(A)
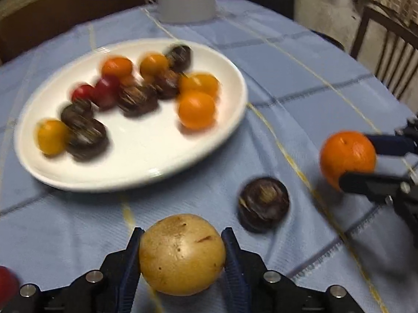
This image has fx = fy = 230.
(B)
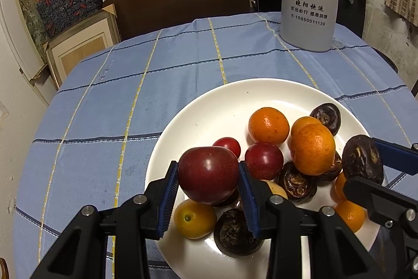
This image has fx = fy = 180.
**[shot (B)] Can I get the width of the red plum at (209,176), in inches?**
about 1.5 inches

